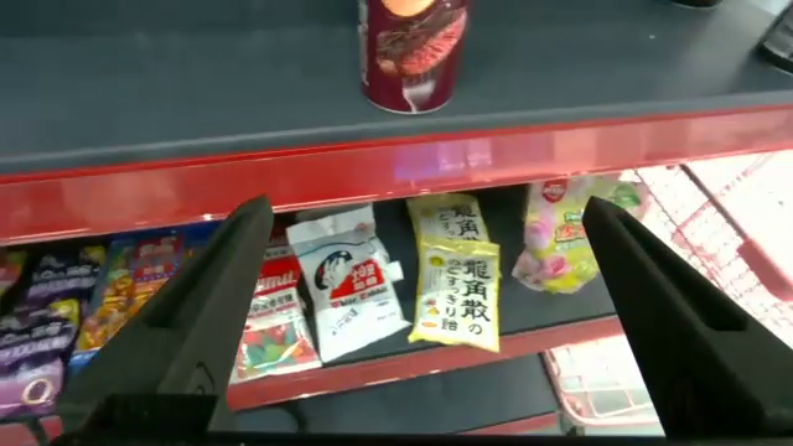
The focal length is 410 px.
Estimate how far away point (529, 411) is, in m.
0.926
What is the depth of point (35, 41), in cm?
32.1
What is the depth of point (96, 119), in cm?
25.5
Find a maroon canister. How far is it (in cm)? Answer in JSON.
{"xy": [415, 51], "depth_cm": 23.8}
